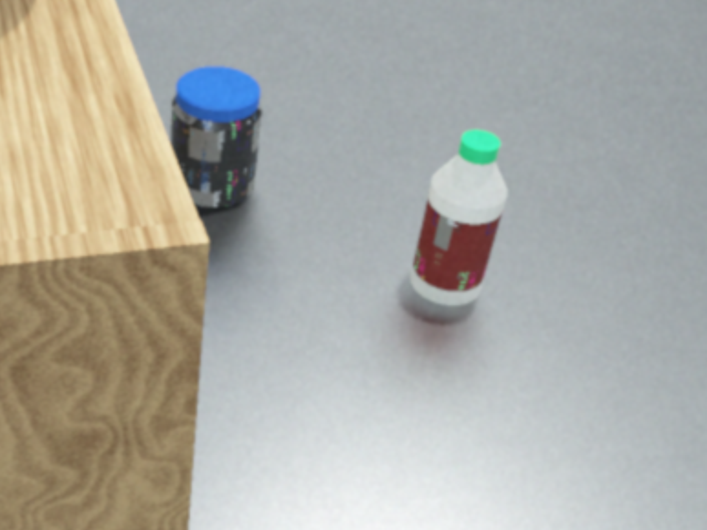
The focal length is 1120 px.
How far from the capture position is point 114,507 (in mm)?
596

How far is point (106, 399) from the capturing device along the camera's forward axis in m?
0.54

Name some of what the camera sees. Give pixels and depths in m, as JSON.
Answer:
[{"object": "bottle", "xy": [461, 223], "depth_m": 0.913}, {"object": "jar", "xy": [216, 134], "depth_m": 0.970}]

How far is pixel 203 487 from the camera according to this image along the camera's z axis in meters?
0.77

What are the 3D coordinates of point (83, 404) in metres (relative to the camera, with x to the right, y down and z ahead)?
(-0.133, 0.069, 0.538)

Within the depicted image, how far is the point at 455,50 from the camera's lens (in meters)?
1.32

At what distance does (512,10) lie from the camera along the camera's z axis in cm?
142.4

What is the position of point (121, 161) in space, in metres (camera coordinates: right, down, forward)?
(-0.114, -0.051, 0.540)

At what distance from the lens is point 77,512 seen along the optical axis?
589 millimetres

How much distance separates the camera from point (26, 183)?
516mm

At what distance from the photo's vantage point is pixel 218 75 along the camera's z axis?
3.285 ft
